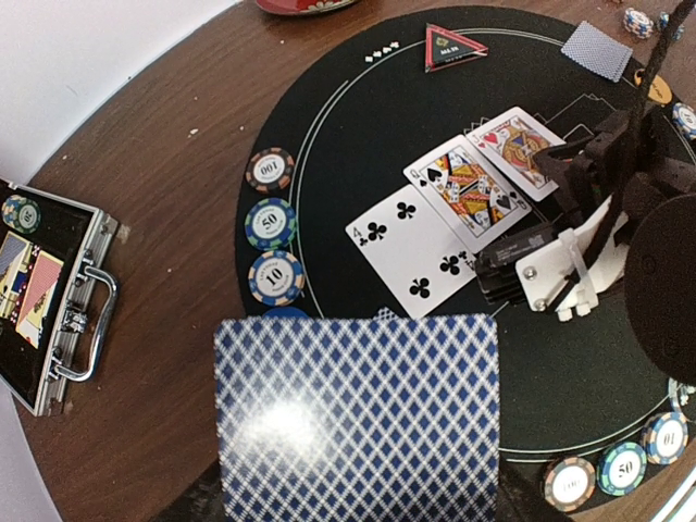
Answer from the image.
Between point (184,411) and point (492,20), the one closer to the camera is point (184,411).
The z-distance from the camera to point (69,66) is 31.2 centimetres.
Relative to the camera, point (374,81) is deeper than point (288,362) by 23.0 centimetres.
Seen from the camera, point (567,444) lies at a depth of 20.5 centimetres.
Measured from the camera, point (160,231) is 29.3 centimetres away.
